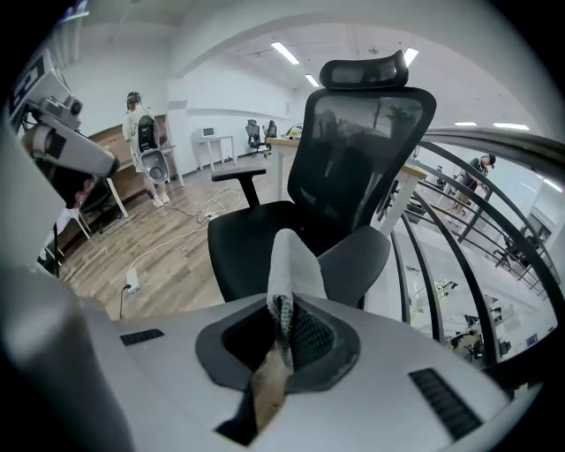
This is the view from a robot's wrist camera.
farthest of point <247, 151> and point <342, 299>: point <247, 151>
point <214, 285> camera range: 768 mm
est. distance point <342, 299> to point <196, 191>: 2411 mm
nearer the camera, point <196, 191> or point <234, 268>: point <234, 268>
